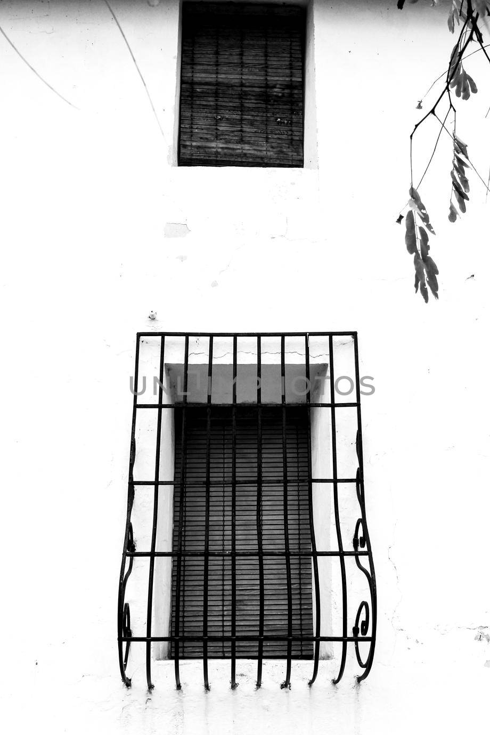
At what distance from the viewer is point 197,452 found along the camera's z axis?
3503 mm

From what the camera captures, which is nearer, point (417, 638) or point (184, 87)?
point (417, 638)

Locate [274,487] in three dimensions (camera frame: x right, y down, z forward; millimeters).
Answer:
(117, 475, 3452)

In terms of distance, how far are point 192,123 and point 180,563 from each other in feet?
6.70

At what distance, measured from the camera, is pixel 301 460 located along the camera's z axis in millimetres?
3483

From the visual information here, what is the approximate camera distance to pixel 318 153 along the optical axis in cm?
375

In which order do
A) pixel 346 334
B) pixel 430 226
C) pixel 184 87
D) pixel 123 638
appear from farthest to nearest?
pixel 184 87 → pixel 346 334 → pixel 123 638 → pixel 430 226

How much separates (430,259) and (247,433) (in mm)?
1458

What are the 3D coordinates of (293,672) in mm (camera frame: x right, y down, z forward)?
(162, 1026, 2929)

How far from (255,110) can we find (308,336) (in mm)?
1331

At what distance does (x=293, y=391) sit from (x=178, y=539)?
75cm

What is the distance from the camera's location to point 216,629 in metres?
3.25

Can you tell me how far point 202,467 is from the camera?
3.48m

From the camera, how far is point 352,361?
338 cm

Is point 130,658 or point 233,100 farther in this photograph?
point 233,100

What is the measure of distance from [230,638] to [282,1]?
292cm

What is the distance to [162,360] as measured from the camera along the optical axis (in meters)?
3.24

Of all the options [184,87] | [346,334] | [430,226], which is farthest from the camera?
[184,87]

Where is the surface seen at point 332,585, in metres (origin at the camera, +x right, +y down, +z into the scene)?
(0.31, 0.78, 3.11)

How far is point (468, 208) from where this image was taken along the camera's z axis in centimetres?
365

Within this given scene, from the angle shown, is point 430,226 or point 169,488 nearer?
point 430,226

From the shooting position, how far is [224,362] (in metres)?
3.38

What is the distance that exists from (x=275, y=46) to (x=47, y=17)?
1.05m
